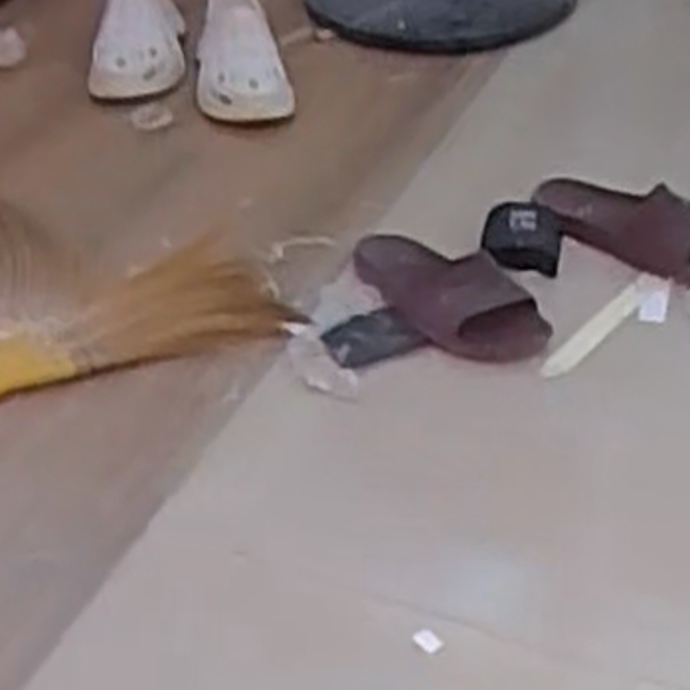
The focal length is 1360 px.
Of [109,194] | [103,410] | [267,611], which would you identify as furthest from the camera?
[109,194]

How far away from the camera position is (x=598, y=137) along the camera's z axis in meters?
1.506

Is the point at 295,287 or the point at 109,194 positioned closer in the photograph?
the point at 295,287

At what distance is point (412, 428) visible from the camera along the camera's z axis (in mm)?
1198

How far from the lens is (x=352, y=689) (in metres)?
1.010

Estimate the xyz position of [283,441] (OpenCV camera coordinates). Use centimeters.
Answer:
(-5.4, 8.5, 118.7)

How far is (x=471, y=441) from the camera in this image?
1.190m

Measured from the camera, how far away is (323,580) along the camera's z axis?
108.2 centimetres

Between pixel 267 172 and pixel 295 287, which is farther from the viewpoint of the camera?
pixel 267 172

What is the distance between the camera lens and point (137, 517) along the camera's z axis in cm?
111.9

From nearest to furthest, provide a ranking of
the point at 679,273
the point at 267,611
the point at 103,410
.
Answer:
the point at 267,611 → the point at 103,410 → the point at 679,273

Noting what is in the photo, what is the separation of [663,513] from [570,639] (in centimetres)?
15.5

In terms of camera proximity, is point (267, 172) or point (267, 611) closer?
point (267, 611)

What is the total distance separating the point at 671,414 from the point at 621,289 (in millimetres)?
153

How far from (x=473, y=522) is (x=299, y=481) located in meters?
0.154

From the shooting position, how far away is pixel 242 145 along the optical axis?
1553 mm

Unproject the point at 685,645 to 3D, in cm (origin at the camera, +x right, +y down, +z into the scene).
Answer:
(24.9, 22.0, 98.2)

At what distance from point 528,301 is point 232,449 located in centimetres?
31.7

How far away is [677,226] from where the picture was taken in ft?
4.387

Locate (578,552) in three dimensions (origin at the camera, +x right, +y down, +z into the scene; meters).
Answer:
(0.188, 0.167, 1.085)

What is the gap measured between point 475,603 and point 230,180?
2.151 ft

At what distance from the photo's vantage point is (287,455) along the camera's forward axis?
1180 millimetres

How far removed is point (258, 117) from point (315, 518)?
56.8 centimetres
